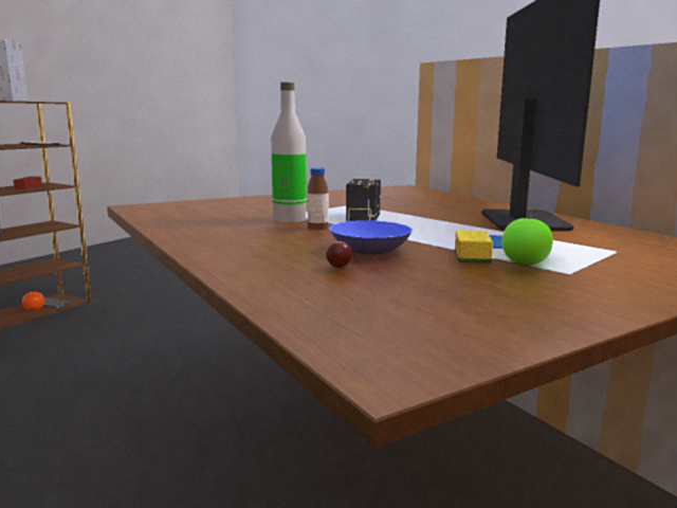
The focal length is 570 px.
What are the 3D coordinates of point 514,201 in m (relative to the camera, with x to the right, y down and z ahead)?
(0.411, -0.123, 1.304)

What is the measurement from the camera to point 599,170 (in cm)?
134.6

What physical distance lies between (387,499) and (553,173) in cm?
80.7

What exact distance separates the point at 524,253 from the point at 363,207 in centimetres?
45.6

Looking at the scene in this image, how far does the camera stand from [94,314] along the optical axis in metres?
2.45

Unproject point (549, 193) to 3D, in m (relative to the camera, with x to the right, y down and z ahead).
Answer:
(0.562, -0.162, 1.482)

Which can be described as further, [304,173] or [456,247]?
[304,173]

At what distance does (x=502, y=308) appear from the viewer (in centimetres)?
73.9

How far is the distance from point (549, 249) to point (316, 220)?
1.623 ft

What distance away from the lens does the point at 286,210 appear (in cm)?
127.4

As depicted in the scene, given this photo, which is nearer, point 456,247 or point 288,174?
point 456,247

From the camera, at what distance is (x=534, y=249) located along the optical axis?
0.90 metres

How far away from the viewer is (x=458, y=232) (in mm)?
1010

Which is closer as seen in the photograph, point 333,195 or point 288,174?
point 288,174

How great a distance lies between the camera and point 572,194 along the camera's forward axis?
1419mm

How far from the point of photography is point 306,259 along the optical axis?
976mm

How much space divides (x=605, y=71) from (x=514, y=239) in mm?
657

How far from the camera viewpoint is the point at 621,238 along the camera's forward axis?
1.15m

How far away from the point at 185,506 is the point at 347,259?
0.75 m

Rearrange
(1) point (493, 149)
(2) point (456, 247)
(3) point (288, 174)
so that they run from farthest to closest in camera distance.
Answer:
(1) point (493, 149), (3) point (288, 174), (2) point (456, 247)

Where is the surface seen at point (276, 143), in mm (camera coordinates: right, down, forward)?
(-134, -240, 1245)

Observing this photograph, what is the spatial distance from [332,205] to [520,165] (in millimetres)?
500

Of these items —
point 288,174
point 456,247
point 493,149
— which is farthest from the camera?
point 493,149
